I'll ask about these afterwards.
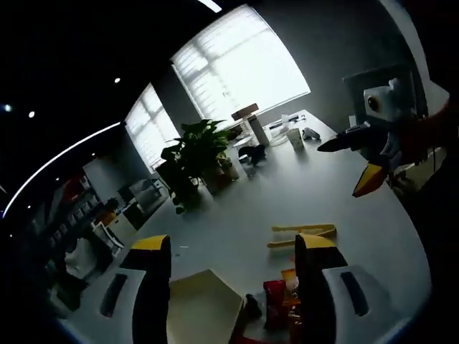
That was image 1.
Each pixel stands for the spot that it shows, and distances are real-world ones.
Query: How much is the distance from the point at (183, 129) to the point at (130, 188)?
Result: 205.0 centimeters
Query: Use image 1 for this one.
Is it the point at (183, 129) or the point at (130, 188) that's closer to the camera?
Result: the point at (183, 129)
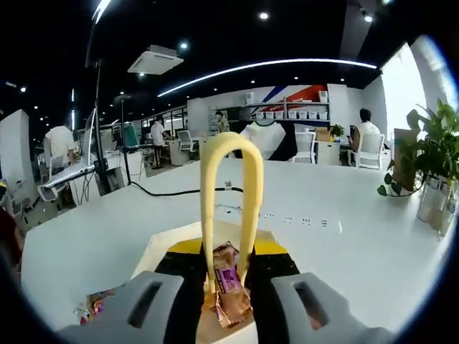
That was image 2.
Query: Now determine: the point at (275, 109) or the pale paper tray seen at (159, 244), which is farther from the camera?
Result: the point at (275, 109)
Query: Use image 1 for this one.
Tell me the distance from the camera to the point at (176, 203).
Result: 70.9 centimeters
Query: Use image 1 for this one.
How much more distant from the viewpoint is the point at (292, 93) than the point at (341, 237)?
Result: 161.6 centimeters
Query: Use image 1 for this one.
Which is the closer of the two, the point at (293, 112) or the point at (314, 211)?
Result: the point at (314, 211)
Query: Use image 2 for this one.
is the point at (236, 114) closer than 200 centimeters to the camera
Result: nope
